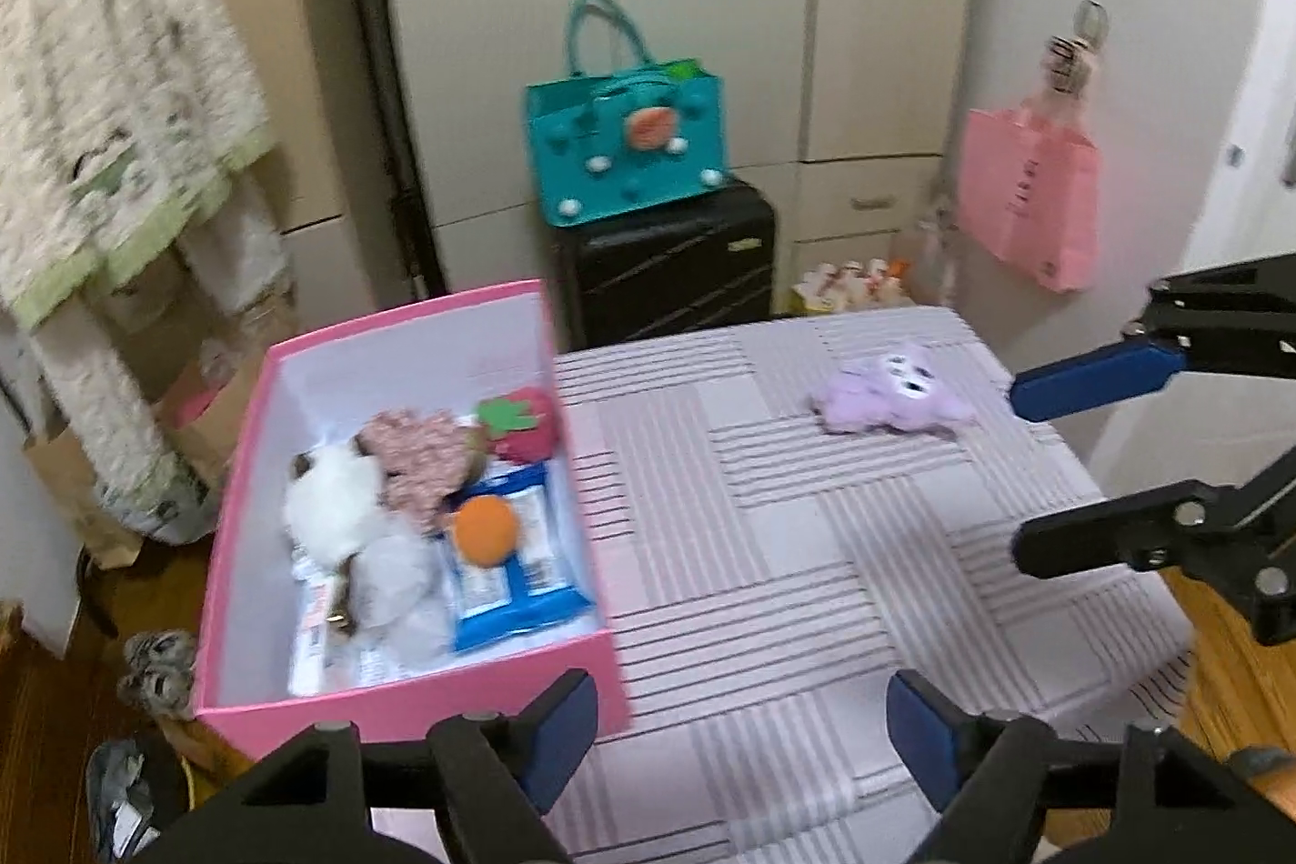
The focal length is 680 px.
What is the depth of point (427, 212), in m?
1.00
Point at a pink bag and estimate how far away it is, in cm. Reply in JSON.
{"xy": [1028, 169], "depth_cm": 97.5}
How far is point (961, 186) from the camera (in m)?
1.14
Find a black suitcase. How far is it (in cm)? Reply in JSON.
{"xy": [684, 264], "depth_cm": 102.4}
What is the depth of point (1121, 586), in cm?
42.7
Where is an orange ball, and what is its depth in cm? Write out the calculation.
Position in the image: (487, 531)
Opposite edges: (485, 495), (485, 567)
Apparent size = 567 - 495 = 72 px
True size ≈ 4.2 cm
Distance = focal length × true size / apparent size = 680 × 4.2 / 72 = 39.7 cm
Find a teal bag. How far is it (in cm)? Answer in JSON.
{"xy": [624, 141], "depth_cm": 88.0}
